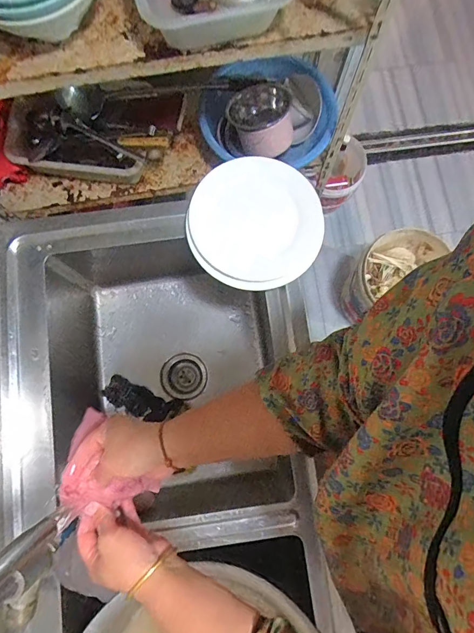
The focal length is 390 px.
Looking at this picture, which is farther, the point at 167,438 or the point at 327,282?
the point at 327,282

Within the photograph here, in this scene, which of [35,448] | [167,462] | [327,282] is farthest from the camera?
[327,282]

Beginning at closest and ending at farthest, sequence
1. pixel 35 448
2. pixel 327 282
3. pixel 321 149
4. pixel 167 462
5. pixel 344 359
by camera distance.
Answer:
pixel 344 359
pixel 167 462
pixel 35 448
pixel 321 149
pixel 327 282

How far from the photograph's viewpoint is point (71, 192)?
1008 mm

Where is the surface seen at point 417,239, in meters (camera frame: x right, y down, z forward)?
(0.567, -0.242, 1.208)

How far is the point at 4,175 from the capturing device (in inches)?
38.54

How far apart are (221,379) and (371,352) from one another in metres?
0.642

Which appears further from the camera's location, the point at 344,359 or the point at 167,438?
the point at 167,438

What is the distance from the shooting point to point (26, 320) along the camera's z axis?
715 mm

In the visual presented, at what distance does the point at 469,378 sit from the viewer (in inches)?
7.88

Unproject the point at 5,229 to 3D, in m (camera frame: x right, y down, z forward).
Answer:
(-0.431, -0.162, 0.722)

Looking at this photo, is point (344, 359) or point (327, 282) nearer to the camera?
point (344, 359)

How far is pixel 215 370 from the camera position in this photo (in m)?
0.938

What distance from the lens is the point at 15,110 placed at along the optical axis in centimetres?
93.6

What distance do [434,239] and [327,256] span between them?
0.420 m

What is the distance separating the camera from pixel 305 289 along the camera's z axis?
4.704 feet

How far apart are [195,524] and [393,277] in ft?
3.307

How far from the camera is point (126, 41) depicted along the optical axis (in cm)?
63.8

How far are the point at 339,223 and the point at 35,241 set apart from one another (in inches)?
42.53

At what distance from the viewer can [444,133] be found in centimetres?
155.1

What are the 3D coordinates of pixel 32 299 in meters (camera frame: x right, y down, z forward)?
(-0.383, -0.032, 0.724)

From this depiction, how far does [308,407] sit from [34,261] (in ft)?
1.986

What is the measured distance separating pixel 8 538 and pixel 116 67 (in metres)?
0.782
